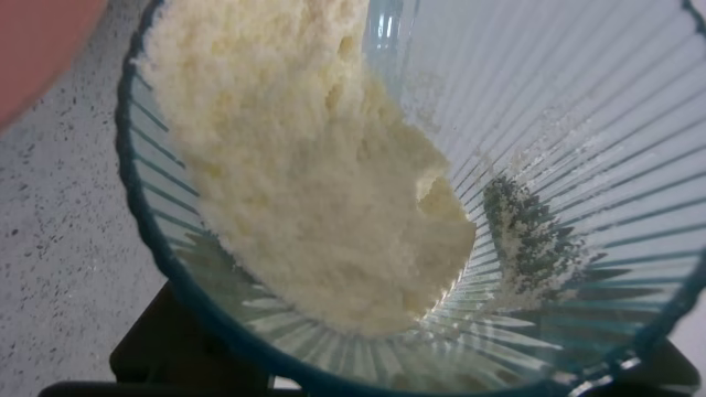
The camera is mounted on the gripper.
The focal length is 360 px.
(1) Could you work out the distance between pixel (20, 294) and the pink bowl @ (40, 45), in centimeters? Number only.
Solution: 12.3
(2) What is the distance between pixel (20, 350) and pixel (31, 242), measured point to point, in centimeters? Number only.
Solution: 6.5
(3) Farther one, pixel (94, 309) or the pink bowl @ (40, 45)?
Solution: pixel (94, 309)
(4) Need depth of pixel (74, 298) from the camera. [centimeters] Number only.
Solution: 22.7
(5) What's the as-the-crow-flies distance from pixel (47, 211) to pixel (74, 298), in centimeters? Number only.
Solution: 7.4
(6) Quick one: depth of pixel (43, 313), in centimeters? Number only.
Solution: 20.2
(7) What's the z-distance of pixel (31, 242) from the camera, in centimeters? Number only.
Solution: 17.8
